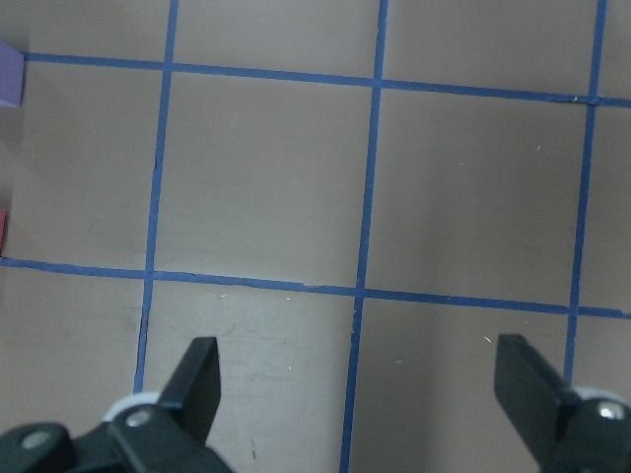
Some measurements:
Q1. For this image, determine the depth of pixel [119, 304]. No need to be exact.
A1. ~52 centimeters.

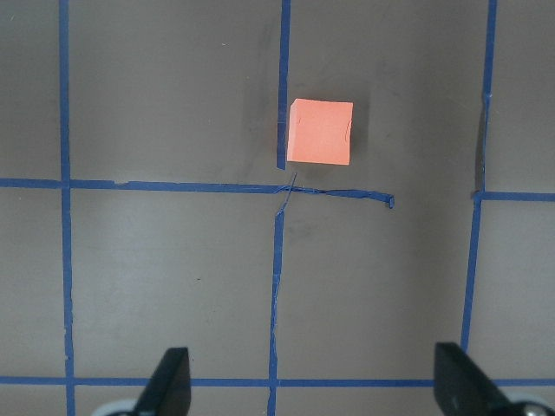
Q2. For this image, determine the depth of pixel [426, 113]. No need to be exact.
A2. ~47 centimeters.

